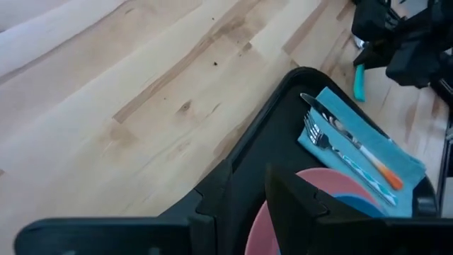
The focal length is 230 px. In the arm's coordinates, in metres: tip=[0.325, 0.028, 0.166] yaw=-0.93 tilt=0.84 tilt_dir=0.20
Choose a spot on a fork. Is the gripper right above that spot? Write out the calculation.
Fork: pixel (318, 137)
Spot straight below the gripper: (173, 200)
Error right in the picture ≈ 0.205 m
Error up in the picture ≈ 0.096 m
Picture right, in the arm's axes = (cos(yaw), sin(yaw)) = (cos(-0.93), sin(-0.93)) = (0.598, -0.802)
Picture up, in the arm's axes = (-sin(yaw), cos(yaw)) = (0.802, 0.598)
Move = error right · picture right + error up · picture up = 0.205 · (0.598, -0.802) + 0.096 · (0.802, 0.598) = (0.200, -0.107) m
Goal = tip + move = (0.325, 0.028) + (0.200, -0.107) = (0.525, -0.079) m
Distance to move = √(0.200² + (-0.107)²) = 0.227 m
Lined up (within 0.02 m)? 0.227 ≥ 0.02, so no
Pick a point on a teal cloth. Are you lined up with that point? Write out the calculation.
Teal cloth: pixel (405, 165)
Spot straight below the gripper: (173, 200)
Error right in the picture ≈ 0.389 m
Error up in the picture ≈ 0.069 m
Picture right, in the arm's axes = (cos(yaw), sin(yaw)) = (cos(-0.93), sin(-0.93)) = (0.598, -0.802)
Picture up, in the arm's axes = (-sin(yaw), cos(yaw)) = (0.802, 0.598)
Move = error right · picture right + error up · picture up = 0.389 · (0.598, -0.802) + 0.069 · (0.802, 0.598) = (0.288, -0.271) m
Goal = tip + move = (0.325, 0.028) + (0.288, -0.271) = (0.613, -0.243) m
Distance to move = √(0.288² + (-0.271)²) = 0.395 m
Lined up (within 0.02 m)? 0.395 ≥ 0.02, so no
